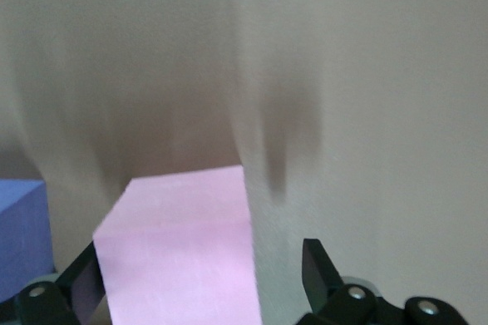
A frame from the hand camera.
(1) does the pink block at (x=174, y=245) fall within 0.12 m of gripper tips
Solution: yes
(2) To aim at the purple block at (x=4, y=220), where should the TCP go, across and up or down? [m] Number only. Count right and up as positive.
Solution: [-0.093, 0.024]
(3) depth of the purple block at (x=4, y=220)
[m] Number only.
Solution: 0.147
